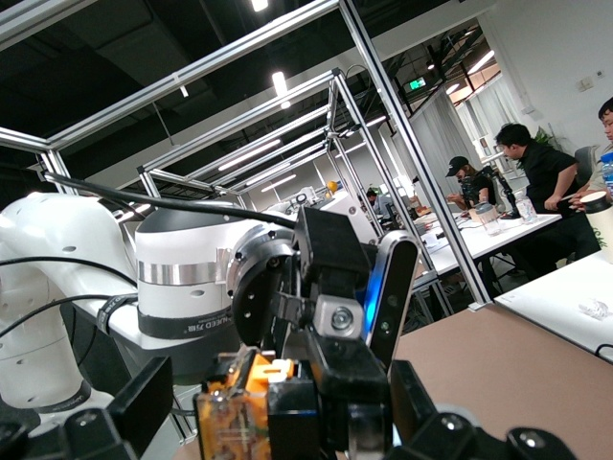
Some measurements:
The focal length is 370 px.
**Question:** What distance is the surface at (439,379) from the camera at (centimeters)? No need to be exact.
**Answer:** 97cm.

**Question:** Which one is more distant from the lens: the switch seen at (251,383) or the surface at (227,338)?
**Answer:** The surface at (227,338).

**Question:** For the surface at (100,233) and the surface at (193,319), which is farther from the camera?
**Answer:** The surface at (100,233).

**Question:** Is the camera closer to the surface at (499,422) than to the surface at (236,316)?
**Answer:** No.

